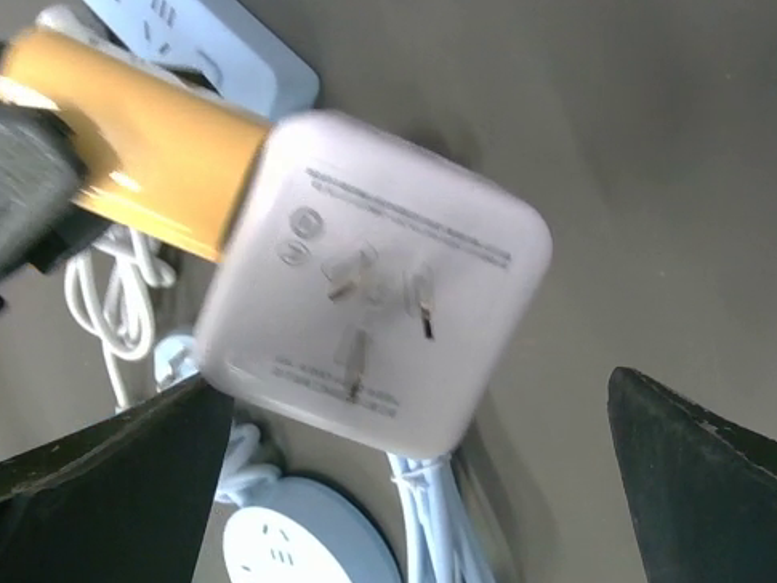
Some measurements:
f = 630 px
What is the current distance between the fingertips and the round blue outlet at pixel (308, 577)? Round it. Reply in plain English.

Close to 0.20m.

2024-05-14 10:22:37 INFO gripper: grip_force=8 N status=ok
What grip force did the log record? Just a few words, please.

8 N

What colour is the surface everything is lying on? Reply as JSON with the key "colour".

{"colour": "grey"}

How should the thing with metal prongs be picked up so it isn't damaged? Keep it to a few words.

By its sides, avoiding the prongs

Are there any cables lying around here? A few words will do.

Yes, there are cables

